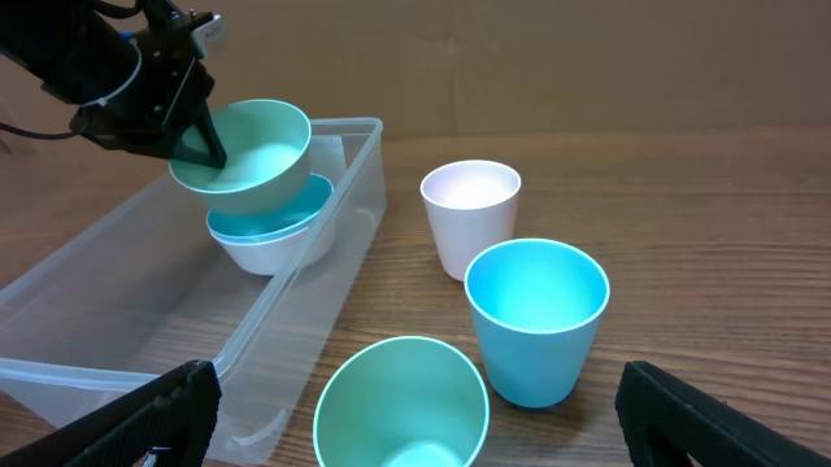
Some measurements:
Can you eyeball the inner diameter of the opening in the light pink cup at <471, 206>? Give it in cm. 6.6
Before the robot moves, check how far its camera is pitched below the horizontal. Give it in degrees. 35
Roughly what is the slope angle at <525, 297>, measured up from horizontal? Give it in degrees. 75
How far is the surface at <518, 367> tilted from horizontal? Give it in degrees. 82
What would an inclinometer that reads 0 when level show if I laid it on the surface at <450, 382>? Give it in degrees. 83
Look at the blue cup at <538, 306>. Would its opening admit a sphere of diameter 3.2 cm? yes
